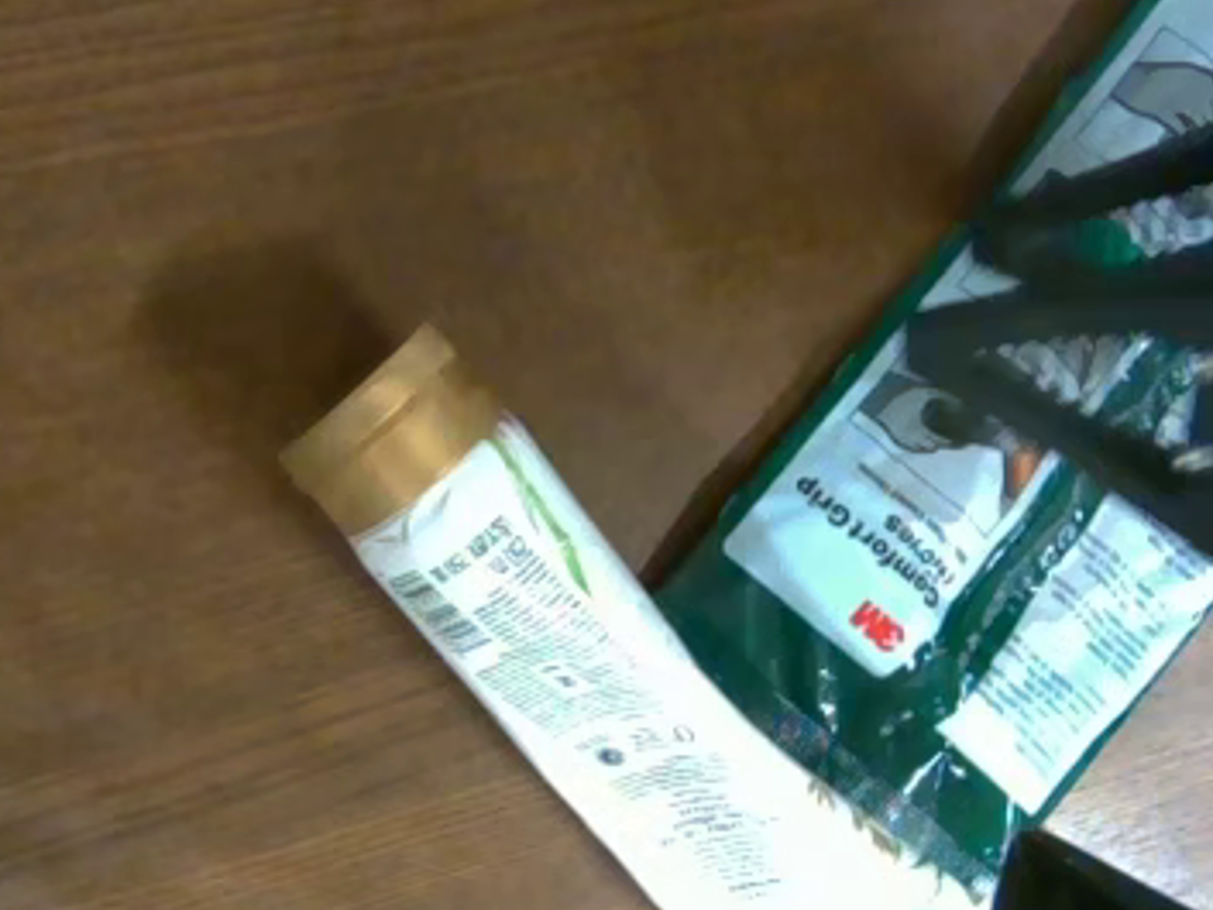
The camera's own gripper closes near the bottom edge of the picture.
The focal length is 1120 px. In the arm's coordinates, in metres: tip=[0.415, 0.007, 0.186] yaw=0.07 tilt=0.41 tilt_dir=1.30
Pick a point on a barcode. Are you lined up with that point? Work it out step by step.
Barcode: pixel (431, 609)
Going straight down, the gripper lands at: (338, 586)
Gap right in the picture ≈ 0.020 m
Gap up in the picture ≈ 0.000 m
Picture right, in the arm's axes = (cos(yaw), sin(yaw)) = (cos(0.07), sin(0.07)) = (0.998, 0.070)
Picture up, in the arm's axes = (-sin(yaw), cos(yaw)) = (-0.070, 0.998)
Move = gap right × picture right + gap up × picture up = 0.020 × (0.998, 0.070) + 0.000 × (-0.070, 0.998) = (0.020, 0.001) m
Goal = tip + move = (0.415, 0.007) + (0.020, 0.001) = (0.435, 0.008) m
Length of the move = √(0.020² + 0.001²) = 0.02002 m
Lined up (within 0.02 m)? 0.02002 ≥ 0.02, so no
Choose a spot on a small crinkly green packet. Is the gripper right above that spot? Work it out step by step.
Small crinkly green packet: pixel (936, 606)
Going straight down, the gripper lands at: (338, 586)
Gap right in the picture ≈ 0.163 m
Gap up in the picture ≈ -0.007 m
Picture right, in the arm's axes = (cos(yaw), sin(yaw)) = (cos(0.07), sin(0.07)) = (0.998, 0.070)
Picture up, in the arm's axes = (-sin(yaw), cos(yaw)) = (-0.070, 0.998)
Move = gap right × picture right + gap up × picture up = 0.163 × (0.998, 0.070) + (-0.007) × (-0.070, 0.998) = (0.163, 0.004) m
Goal = tip + move = (0.415, 0.007) + (0.163, 0.004) = (0.578, 0.011) m
Length of the move = √(0.163² + 0.004²) = 0.163 m
Lined up (within 0.02 m)? 0.163 ≥ 0.02, so no
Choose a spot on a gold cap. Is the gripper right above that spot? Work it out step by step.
Gold cap: pixel (417, 417)
Going straight down, the gripper lands at: (338, 586)
Gap right in the picture ≈ 0.015 m
Gap up in the picture ≈ 0.043 m
Picture right, in the arm's axes = (cos(yaw), sin(yaw)) = (cos(0.07), sin(0.07)) = (0.998, 0.070)
Picture up, in the arm's axes = (-sin(yaw), cos(yaw)) = (-0.070, 0.998)
Move = gap right × picture right + gap up × picture up = 0.015 × (0.998, 0.070) + 0.043 × (-0.070, 0.998) = (0.012, 0.044) m
Goal = tip + move = (0.415, 0.007) + (0.012, 0.044) = (0.427, 0.051) m
Length of the move = √(0.012² + 0.044²) = 0.046 m
Lined up (within 0.02 m)? 0.046 ≥ 0.02, so no
